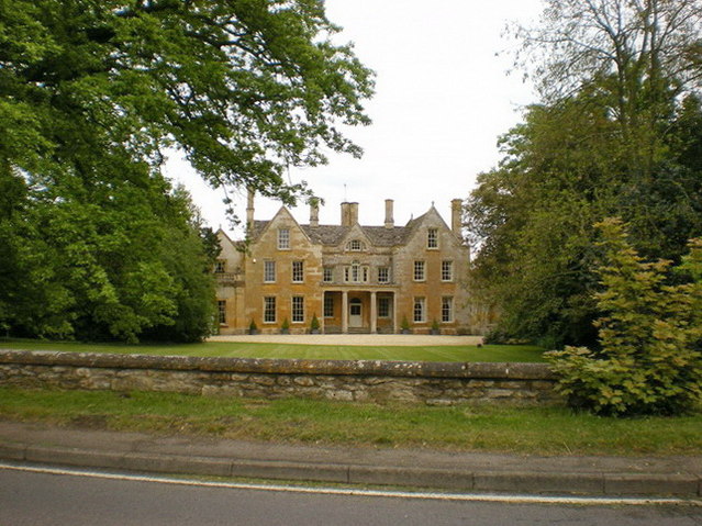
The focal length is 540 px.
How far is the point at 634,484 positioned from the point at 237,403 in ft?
17.9

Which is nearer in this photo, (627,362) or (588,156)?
(627,362)

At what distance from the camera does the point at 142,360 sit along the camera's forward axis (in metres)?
9.03

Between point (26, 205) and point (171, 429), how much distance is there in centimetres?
462

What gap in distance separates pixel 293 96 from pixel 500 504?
876 centimetres

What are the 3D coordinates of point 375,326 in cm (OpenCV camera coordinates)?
(218, 574, 4847)

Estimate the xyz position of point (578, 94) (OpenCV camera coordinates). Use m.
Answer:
(6.58, -4.86, 15.58)

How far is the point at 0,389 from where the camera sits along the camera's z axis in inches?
365

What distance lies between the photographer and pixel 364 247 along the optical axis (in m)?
50.3

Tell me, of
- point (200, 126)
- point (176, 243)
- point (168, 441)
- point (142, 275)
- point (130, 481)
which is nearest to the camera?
point (130, 481)

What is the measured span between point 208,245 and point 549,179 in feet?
109

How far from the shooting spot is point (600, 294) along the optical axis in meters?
7.91

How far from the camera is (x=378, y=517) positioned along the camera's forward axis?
190 inches

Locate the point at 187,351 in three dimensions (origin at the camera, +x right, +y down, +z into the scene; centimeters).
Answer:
(-766, 416, 2520)

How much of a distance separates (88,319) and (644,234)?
28189 millimetres

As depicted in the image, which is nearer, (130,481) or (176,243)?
(130,481)

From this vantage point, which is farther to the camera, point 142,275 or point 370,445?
point 142,275

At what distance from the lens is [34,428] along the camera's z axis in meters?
7.45

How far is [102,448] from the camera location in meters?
6.60

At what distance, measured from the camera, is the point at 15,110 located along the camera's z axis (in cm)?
713

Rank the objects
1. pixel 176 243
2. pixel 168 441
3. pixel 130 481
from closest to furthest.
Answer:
pixel 130 481 → pixel 168 441 → pixel 176 243

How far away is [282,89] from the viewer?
36.8 ft

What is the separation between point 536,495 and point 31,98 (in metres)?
10.0
